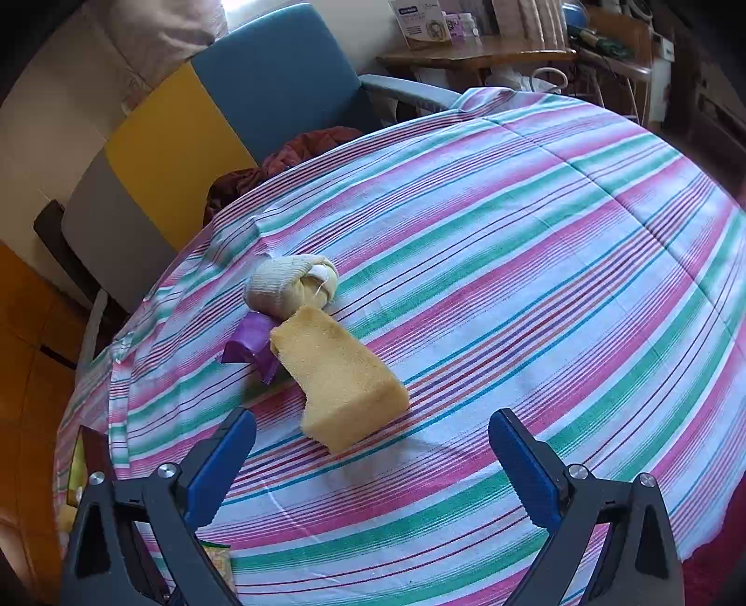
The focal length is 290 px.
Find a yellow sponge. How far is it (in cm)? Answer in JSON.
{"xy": [353, 394], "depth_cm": 13.9}
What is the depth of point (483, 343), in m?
0.173
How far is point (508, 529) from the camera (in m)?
0.114
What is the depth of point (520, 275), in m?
0.184
